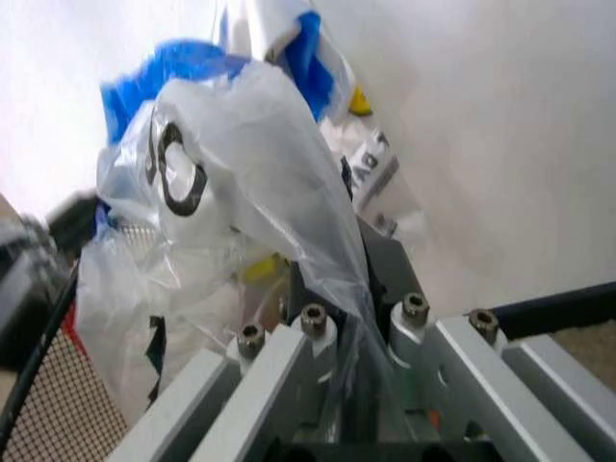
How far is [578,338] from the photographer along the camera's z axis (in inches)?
17.03

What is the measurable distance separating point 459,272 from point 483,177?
0.120 meters

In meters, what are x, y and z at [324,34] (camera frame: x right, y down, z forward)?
(0.020, -0.163, 0.339)

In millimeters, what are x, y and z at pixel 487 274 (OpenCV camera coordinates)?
(264, 44, 454)

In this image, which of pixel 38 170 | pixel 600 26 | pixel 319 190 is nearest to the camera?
pixel 319 190

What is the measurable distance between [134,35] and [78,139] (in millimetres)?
233

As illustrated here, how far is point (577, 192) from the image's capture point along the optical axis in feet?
1.221

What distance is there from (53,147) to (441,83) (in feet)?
2.308

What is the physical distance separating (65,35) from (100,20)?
7.9 cm

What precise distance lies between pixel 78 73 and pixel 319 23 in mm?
434

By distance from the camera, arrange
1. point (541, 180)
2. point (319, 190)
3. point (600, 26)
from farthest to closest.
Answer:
1. point (541, 180)
2. point (600, 26)
3. point (319, 190)

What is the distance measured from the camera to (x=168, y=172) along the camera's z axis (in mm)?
136

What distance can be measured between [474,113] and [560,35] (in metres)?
0.090

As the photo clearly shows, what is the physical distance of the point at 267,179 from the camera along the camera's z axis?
0.116 meters

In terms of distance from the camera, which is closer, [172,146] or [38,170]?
[172,146]

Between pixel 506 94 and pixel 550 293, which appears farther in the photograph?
pixel 550 293

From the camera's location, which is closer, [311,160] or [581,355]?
[311,160]

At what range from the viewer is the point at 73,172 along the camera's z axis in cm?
62.9

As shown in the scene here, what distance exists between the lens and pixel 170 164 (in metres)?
0.135

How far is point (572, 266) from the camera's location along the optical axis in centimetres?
41.2

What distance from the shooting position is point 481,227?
0.427 m

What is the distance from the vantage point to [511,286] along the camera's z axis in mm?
451

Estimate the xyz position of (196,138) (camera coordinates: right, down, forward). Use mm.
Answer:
(-42, -28, 121)
